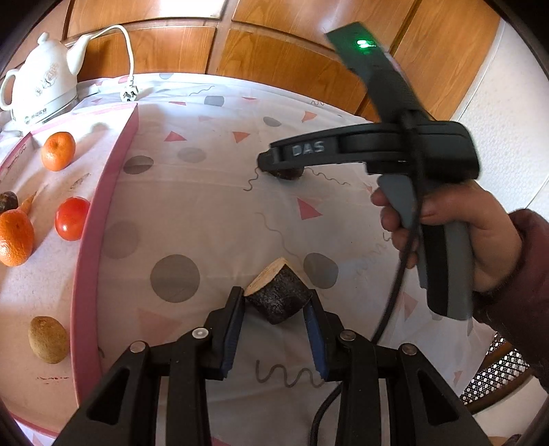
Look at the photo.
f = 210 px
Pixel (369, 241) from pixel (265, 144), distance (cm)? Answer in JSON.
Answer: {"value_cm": 16.8}
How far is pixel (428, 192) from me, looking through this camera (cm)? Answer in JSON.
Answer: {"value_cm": 8.4}
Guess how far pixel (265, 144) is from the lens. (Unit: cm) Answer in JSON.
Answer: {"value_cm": 24.5}
